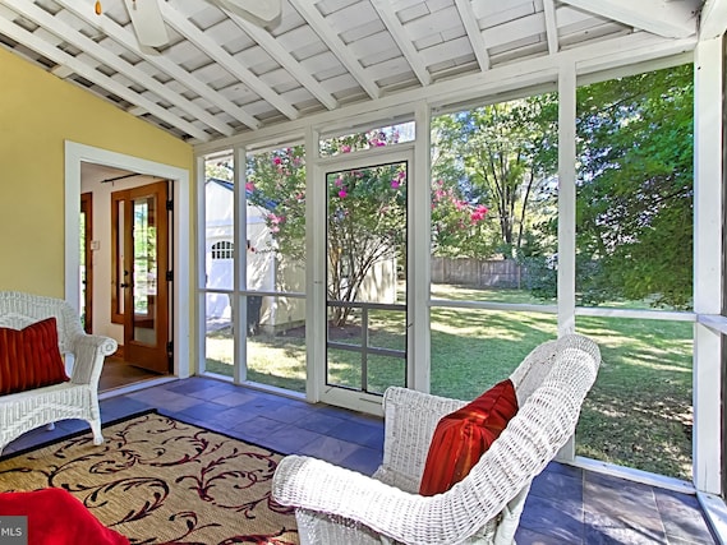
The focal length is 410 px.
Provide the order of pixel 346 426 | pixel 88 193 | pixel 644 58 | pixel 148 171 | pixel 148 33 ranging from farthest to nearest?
pixel 88 193 → pixel 148 171 → pixel 346 426 → pixel 644 58 → pixel 148 33

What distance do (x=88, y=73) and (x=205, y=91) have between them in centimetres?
90

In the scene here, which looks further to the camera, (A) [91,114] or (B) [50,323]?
(A) [91,114]

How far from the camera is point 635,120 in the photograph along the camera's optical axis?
2541 mm

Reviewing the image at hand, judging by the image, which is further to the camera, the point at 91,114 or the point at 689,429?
the point at 91,114

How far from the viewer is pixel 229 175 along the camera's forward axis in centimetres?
469

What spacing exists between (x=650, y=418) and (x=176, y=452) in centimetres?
297

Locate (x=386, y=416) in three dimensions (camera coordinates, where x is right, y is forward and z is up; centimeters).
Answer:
(9, 171, -60)

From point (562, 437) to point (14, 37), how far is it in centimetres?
404

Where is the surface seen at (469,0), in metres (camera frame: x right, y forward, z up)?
(0.59, 2.33, 1.51)

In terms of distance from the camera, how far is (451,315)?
311 centimetres

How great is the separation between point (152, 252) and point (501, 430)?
4.46 metres

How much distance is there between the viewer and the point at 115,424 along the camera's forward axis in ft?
10.1

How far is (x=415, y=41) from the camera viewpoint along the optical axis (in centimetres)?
273

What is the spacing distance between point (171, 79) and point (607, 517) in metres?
4.21

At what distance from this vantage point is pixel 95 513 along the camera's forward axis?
197 centimetres

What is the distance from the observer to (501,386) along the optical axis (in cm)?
140

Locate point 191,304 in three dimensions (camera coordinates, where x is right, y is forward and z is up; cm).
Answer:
(-189, 446, -35)

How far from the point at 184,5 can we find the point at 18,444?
308 centimetres

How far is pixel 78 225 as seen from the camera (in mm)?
3457

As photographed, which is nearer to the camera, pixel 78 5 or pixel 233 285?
pixel 78 5

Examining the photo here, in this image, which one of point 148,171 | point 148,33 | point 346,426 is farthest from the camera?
point 148,171

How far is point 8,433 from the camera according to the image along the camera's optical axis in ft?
7.45
